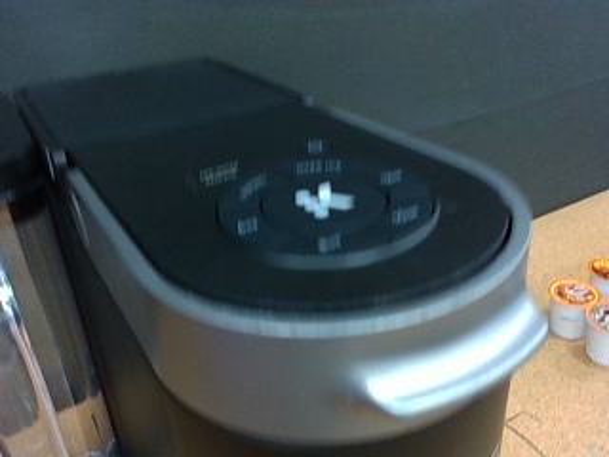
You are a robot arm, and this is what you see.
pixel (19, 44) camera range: 399 millimetres
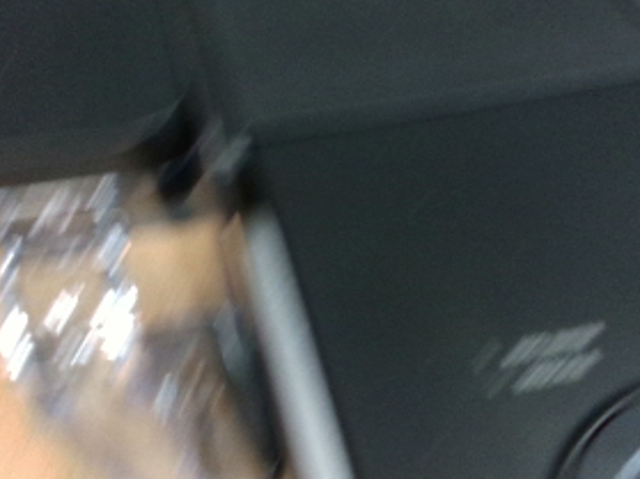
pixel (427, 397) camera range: 108 millimetres
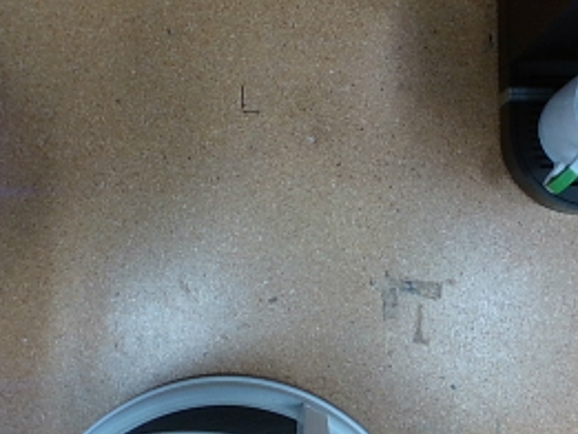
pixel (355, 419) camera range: 509 millimetres
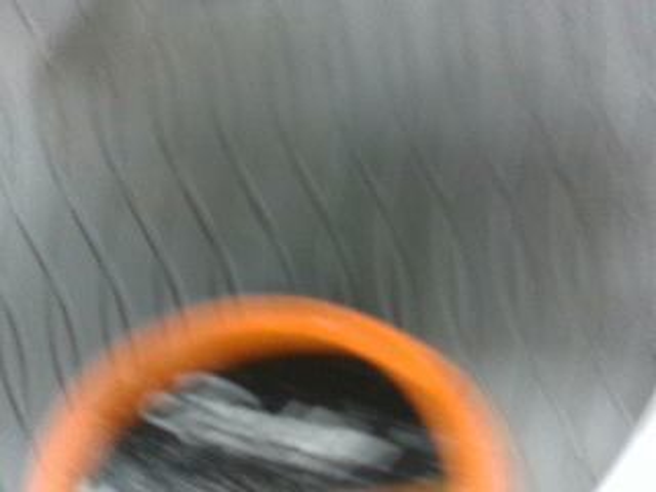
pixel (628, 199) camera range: 104 millimetres
